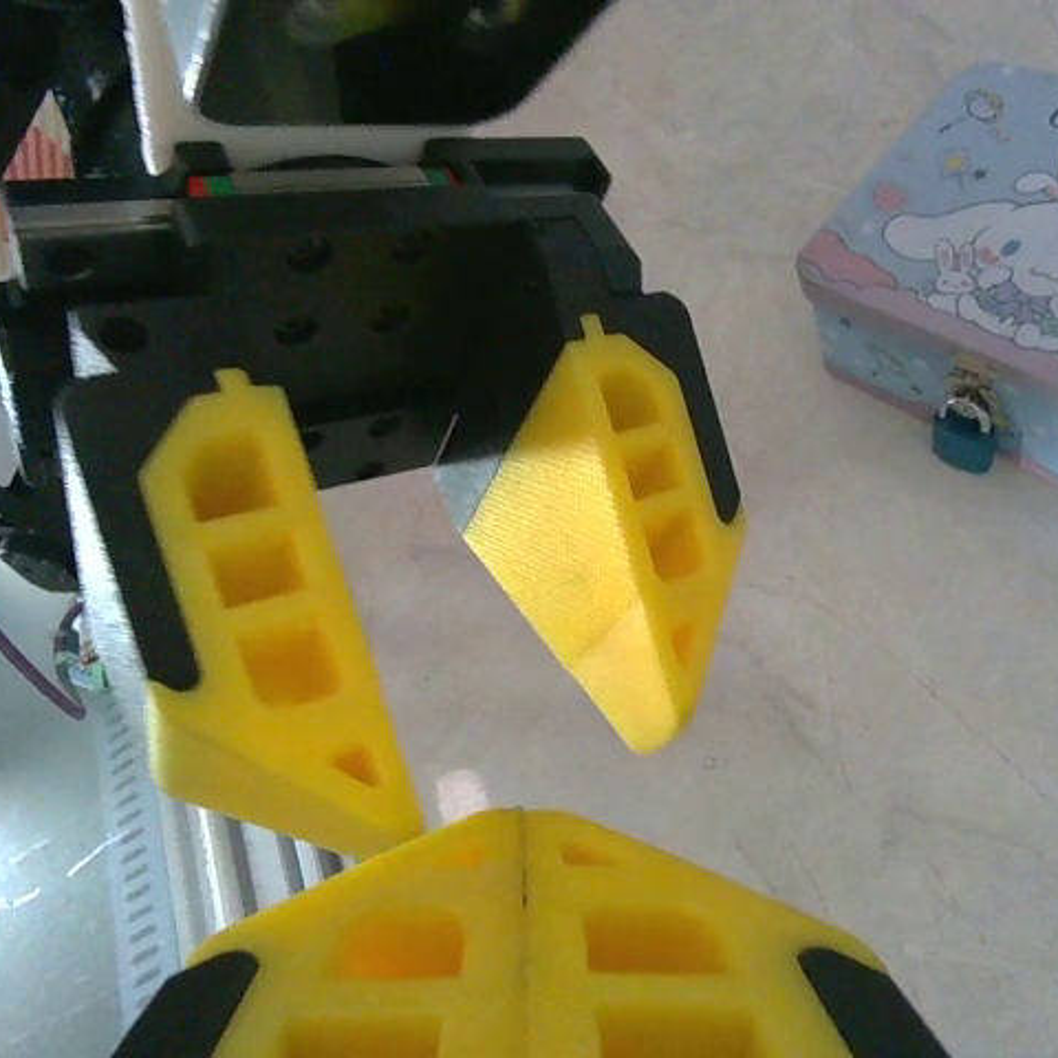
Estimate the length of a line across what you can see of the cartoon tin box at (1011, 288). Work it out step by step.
Actual span ≈ 16.5 cm
Endpoints: (1011, 67), (1011, 459)
Span in pixels = 459 - 67 = 392 px
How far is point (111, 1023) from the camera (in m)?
0.441
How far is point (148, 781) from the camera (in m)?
0.495
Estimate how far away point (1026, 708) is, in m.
0.328
